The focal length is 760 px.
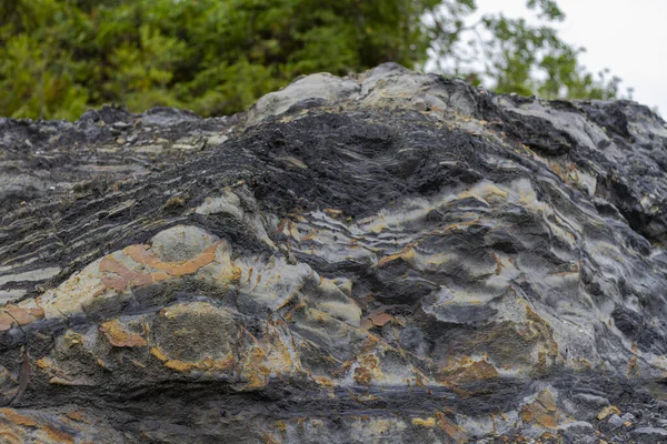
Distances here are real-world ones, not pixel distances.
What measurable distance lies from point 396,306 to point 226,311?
3.25ft

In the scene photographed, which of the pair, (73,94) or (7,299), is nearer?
(7,299)

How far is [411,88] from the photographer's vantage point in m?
5.43

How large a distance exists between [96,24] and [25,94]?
85.5 inches

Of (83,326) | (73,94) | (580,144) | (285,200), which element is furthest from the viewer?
(73,94)

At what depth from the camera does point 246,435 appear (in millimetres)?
3391

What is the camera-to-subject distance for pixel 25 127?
6020mm

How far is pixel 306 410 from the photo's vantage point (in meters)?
3.50

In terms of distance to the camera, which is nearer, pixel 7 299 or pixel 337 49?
pixel 7 299

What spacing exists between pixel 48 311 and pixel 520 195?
2.68 m

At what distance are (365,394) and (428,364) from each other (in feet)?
1.35

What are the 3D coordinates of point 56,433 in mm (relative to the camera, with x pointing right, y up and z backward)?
(-1166, -890, -3182)

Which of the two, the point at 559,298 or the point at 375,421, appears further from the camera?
the point at 559,298

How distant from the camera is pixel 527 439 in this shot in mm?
3670

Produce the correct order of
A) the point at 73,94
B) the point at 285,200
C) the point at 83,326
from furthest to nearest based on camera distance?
the point at 73,94
the point at 285,200
the point at 83,326

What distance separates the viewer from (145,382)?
333 cm

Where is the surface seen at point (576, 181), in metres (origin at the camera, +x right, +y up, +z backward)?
(1.66, 0.28, -5.16)

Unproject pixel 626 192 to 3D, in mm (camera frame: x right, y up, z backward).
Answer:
(2152, 216, -5562)

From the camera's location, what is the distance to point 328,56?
11.2m

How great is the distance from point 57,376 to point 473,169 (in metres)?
2.57

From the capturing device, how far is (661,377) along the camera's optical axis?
14.2ft

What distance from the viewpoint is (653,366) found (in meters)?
4.37

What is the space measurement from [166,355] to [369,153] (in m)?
1.92
